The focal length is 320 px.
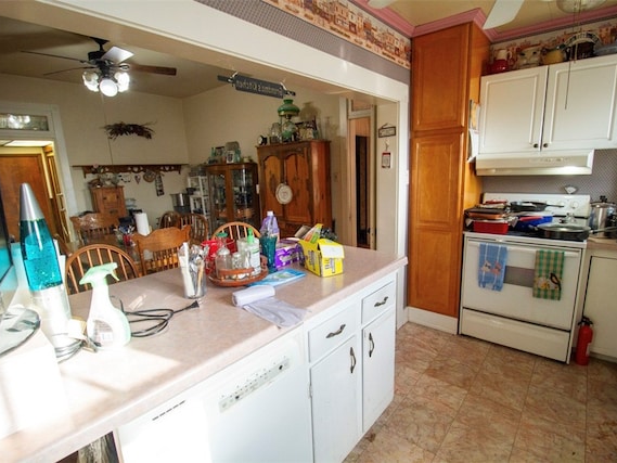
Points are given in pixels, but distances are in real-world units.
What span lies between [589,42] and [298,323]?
2910 mm

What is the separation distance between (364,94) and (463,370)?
2.10 metres

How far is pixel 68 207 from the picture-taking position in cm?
427

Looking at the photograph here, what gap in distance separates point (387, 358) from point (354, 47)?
192 centimetres

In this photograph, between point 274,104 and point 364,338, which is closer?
point 364,338

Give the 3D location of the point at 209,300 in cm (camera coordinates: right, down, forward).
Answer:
(-40, 28, 131)

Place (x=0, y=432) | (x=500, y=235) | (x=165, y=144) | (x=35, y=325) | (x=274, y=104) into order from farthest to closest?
(x=165, y=144)
(x=274, y=104)
(x=500, y=235)
(x=35, y=325)
(x=0, y=432)

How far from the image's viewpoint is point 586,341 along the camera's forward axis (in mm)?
2270

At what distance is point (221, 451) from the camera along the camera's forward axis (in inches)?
38.6

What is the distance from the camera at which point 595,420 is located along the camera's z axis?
5.99 ft

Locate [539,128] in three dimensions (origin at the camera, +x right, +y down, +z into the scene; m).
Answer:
(1.79, -0.80, 2.46)

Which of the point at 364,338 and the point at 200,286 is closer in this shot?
the point at 200,286

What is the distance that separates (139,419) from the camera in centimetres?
80

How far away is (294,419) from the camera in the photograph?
48.4 inches

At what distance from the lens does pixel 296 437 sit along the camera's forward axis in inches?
49.4

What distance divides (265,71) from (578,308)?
269 cm

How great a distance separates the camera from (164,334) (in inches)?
41.5

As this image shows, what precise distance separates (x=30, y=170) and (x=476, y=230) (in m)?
5.69

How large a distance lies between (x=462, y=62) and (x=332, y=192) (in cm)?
166

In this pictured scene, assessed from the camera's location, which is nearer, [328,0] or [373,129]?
[328,0]

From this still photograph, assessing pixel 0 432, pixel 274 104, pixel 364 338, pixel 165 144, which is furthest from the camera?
pixel 165 144

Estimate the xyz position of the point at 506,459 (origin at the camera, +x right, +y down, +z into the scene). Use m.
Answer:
(1.01, 1.16, 1.62)

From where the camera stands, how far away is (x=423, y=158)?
107 inches
